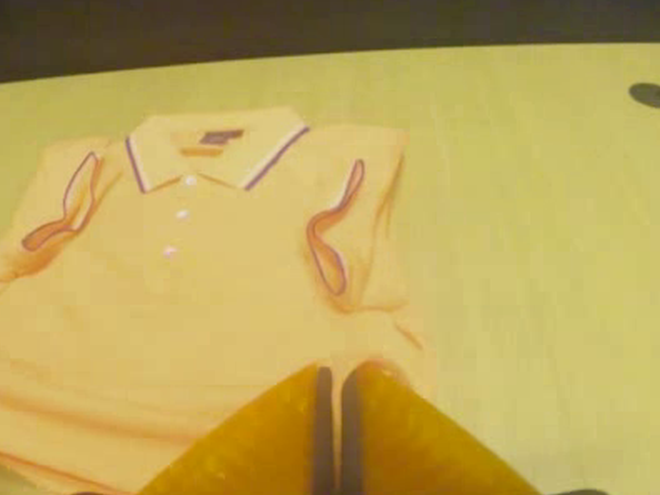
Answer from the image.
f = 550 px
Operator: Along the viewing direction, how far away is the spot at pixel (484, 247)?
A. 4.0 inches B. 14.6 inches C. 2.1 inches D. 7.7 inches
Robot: B. 14.6 inches
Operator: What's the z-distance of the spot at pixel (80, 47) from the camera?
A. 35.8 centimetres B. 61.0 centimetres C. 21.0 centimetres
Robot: B. 61.0 centimetres
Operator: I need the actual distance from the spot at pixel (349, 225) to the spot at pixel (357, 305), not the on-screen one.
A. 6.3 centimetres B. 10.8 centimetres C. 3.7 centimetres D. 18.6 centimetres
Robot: A. 6.3 centimetres
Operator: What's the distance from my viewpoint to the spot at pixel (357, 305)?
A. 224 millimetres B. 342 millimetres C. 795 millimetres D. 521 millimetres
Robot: B. 342 millimetres
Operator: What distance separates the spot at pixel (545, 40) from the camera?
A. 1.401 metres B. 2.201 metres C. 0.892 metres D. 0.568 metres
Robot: D. 0.568 metres
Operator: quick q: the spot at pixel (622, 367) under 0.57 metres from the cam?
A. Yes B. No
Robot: A. Yes
